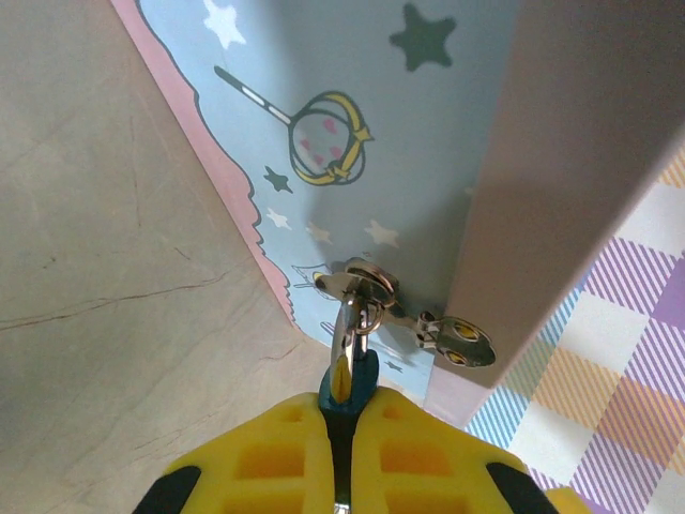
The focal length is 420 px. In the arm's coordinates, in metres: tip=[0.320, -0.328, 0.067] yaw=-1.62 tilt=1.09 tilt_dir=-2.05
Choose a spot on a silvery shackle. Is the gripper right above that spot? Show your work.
Silvery shackle: pixel (346, 319)
Going straight down, the gripper lands at: (182, 329)
Error right in the picture ≈ 0.009 m
Error up in the picture ≈ 0.023 m
Picture right, in the arm's axes = (cos(yaw), sin(yaw)) = (cos(-1.62), sin(-1.62)) = (-0.049, -0.999)
Picture up, in the arm's axes = (-sin(yaw), cos(yaw)) = (0.999, -0.049)
Move = error right * picture right + error up * picture up = 0.009 * (-0.049, -0.999) + 0.023 * (0.999, -0.049) = (0.023, -0.010) m
Target = tip + move = (0.320, -0.328) + (0.023, -0.010) = (0.343, -0.338) m
Distance to move = sqrt(0.023^2 + (-0.010)^2) = 0.025 m
Lined up (within 0.02 m)? 0.025 >= 0.02, so no
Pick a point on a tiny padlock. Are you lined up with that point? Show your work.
Tiny padlock: pixel (364, 283)
Going straight down, the gripper lands at: (182, 329)
Error right in the picture ≈ 0.017 m
Error up in the picture ≈ 0.027 m
Picture right, in the arm's axes = (cos(yaw), sin(yaw)) = (cos(-1.62), sin(-1.62)) = (-0.049, -0.999)
Picture up, in the arm's axes = (-sin(yaw), cos(yaw)) = (0.999, -0.049)
Move = error right * picture right + error up * picture up = 0.017 * (-0.049, -0.999) + 0.027 * (0.999, -0.049) = (0.026, -0.018) m
Target = tip + move = (0.320, -0.328) + (0.026, -0.018) = (0.346, -0.346) m
Distance to move = sqrt(0.026^2 + (-0.018)^2) = 0.032 m
Lined up (within 0.02 m)? 0.032 >= 0.02, so no
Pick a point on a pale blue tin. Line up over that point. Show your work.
Pale blue tin: pixel (352, 129)
Going straight down, the gripper lands at: (182, 329)
Error right in the picture ≈ 0.012 m
Error up in the picture ≈ 0.063 m
Picture right, in the arm's axes = (cos(yaw), sin(yaw)) = (cos(-1.62), sin(-1.62)) = (-0.049, -0.999)
Picture up, in the arm's axes = (-sin(yaw), cos(yaw)) = (0.999, -0.049)
Move = error right * picture right + error up * picture up = 0.012 * (-0.049, -0.999) + 0.063 * (0.999, -0.049) = (0.062, -0.015) m
Target = tip + move = (0.320, -0.328) + (0.062, -0.015) = (0.382, -0.343) m
Distance to move = sqrt(0.062^2 + (-0.015)^2) = 0.064 m
Lined up before the move (within 0.02 m)? 0.064 >= 0.02, so no
